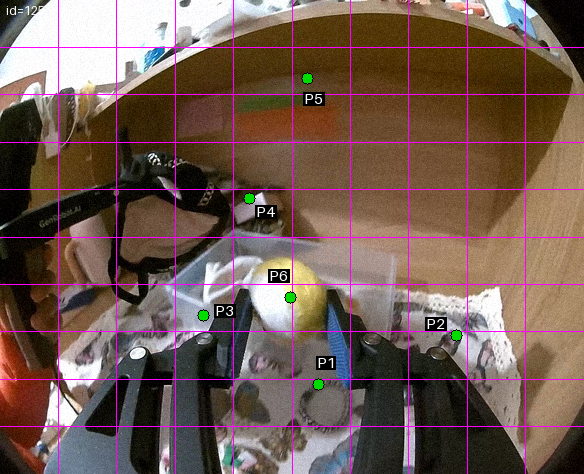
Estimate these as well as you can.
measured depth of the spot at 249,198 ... 15.9 in
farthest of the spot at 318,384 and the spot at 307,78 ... The spot at 307,78
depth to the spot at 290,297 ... 4.3 in
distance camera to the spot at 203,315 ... 9.4 in
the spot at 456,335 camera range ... 8.3 in
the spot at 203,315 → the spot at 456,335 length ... 12.5 in
